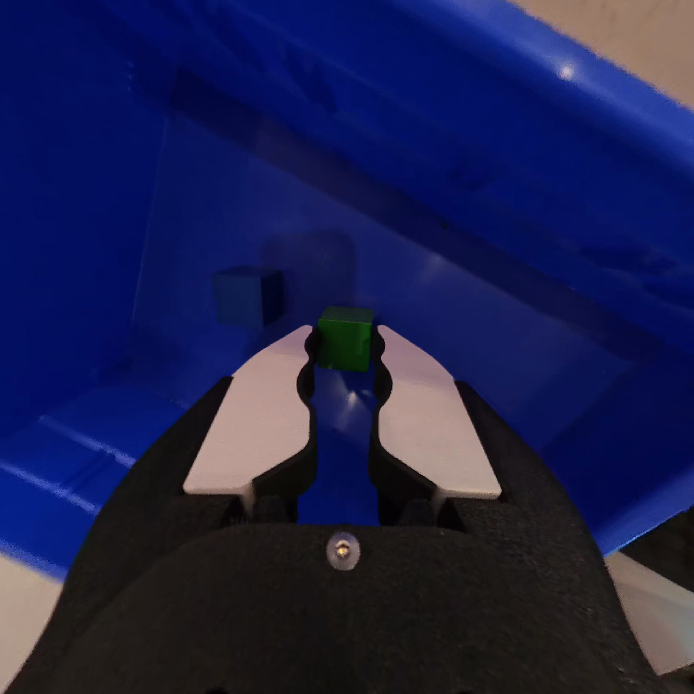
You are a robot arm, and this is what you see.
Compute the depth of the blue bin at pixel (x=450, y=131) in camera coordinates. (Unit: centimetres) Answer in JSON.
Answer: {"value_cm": 6.4}
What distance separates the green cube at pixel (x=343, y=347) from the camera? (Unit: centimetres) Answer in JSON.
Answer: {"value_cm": 13.4}
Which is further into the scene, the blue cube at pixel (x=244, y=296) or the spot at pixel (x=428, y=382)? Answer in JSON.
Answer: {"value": "blue cube at pixel (x=244, y=296)"}
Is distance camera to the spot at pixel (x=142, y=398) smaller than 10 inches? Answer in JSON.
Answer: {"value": true}
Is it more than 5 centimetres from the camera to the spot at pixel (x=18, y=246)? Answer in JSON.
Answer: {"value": true}
